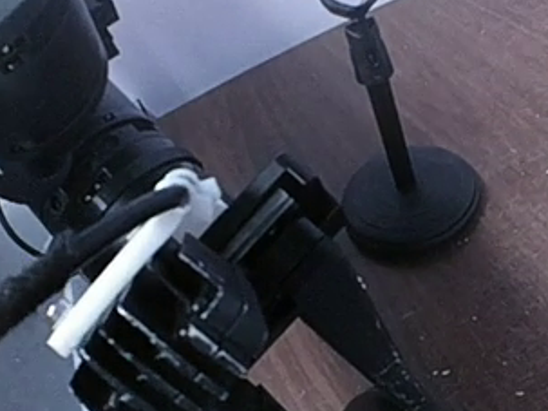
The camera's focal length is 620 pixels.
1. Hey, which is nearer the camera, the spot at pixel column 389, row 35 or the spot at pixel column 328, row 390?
the spot at pixel column 328, row 390
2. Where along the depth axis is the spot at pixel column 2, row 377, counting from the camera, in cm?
51.7 cm
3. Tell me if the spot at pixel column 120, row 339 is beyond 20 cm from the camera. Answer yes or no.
no
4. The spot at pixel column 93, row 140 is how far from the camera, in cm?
20.4 cm
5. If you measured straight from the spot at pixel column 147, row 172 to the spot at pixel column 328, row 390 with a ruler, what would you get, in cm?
25.3 cm
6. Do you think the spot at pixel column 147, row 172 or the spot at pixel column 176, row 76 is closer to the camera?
the spot at pixel column 147, row 172
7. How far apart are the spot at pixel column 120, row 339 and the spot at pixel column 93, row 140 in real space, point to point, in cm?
12.0 cm
